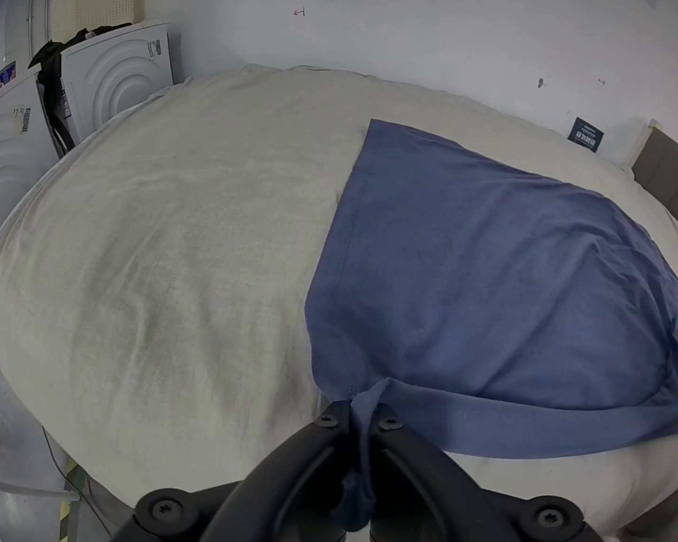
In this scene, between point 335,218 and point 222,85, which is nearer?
point 335,218

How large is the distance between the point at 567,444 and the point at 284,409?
0.20 metres

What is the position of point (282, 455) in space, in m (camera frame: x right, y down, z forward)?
(-0.018, 0.054, 0.065)

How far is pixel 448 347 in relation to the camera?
6.67 inches

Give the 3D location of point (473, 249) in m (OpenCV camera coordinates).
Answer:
(0.127, -0.022, 0.233)

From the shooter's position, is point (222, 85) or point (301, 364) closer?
point (301, 364)

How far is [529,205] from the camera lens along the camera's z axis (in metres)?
0.29

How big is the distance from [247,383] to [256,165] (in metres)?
0.26

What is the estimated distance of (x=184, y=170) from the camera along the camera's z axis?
306mm

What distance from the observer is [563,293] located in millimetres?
200

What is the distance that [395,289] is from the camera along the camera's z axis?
200 mm

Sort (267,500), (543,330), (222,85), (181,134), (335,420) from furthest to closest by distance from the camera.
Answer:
(222,85), (181,134), (543,330), (335,420), (267,500)

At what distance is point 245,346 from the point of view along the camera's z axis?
16.9 cm

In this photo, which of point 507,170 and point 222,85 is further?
point 222,85

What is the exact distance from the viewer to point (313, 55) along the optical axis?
0.86 m

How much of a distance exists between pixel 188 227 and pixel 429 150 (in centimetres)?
32.0

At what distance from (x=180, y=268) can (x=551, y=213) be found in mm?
446

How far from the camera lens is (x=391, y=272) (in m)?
0.21

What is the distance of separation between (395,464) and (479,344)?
0.14 metres

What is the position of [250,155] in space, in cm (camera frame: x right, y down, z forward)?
(-12.0, -15.5, 32.8)

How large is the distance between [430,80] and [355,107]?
63.4cm

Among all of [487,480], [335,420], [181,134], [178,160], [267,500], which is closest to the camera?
[267,500]

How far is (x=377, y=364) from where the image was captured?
160 mm
